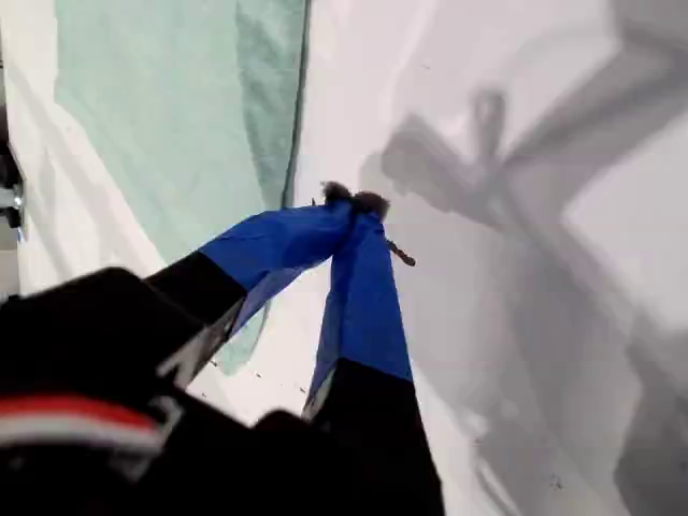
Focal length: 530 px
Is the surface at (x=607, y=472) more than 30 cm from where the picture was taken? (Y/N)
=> N
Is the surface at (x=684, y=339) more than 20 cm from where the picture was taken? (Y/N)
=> N
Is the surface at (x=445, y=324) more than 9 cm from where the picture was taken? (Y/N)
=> Y
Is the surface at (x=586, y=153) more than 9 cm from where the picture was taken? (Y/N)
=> Y
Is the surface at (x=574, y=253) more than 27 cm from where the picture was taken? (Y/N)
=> N
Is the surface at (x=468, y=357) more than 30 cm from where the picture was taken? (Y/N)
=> N
